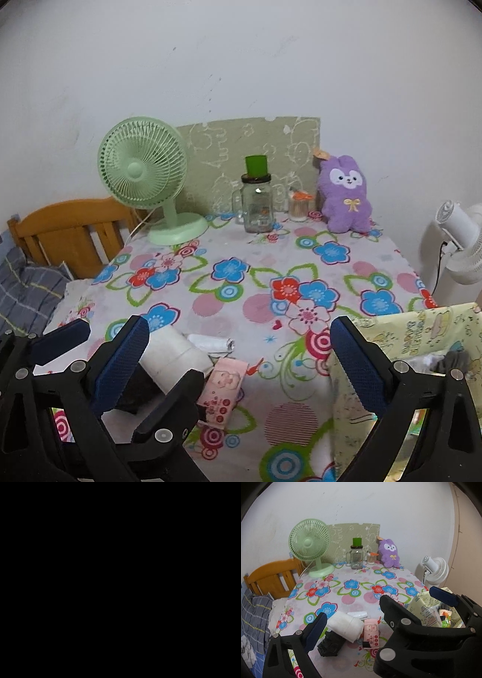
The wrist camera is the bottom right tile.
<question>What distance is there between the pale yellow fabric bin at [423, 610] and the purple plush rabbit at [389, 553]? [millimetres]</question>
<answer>around 461 millimetres</answer>
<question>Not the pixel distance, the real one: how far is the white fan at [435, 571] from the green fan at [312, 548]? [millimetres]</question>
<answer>around 924 millimetres</answer>
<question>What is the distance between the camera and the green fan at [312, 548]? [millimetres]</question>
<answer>around 350 millimetres</answer>
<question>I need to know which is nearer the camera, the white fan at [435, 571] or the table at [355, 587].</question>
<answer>the table</answer>
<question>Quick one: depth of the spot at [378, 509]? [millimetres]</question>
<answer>around 465 millimetres</answer>
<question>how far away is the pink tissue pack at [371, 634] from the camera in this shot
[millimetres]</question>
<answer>around 227 millimetres</answer>
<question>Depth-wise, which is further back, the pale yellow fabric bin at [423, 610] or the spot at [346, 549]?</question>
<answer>the spot at [346, 549]</answer>
